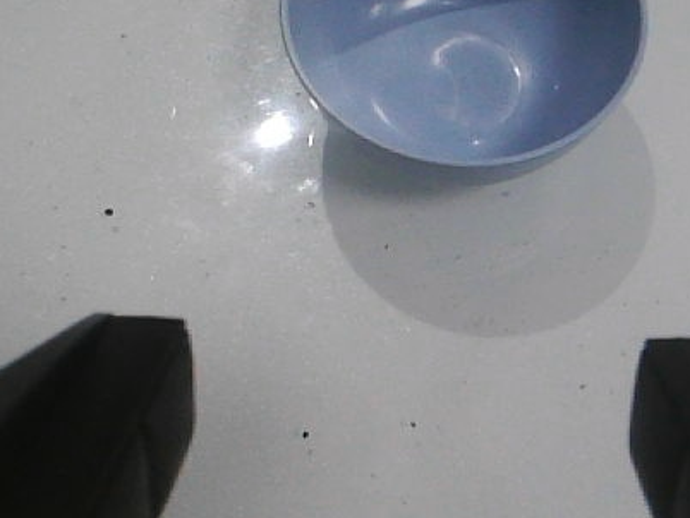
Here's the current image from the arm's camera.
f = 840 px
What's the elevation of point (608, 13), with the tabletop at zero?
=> approx. 4.0 cm
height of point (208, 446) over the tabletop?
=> approx. 0.0 cm
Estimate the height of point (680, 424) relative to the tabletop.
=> approx. 21.2 cm
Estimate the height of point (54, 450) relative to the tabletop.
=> approx. 21.7 cm
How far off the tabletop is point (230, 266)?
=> approx. 0.0 cm
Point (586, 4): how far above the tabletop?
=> approx. 3.1 cm
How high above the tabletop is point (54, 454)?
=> approx. 21.7 cm
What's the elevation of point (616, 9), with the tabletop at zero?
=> approx. 4.5 cm
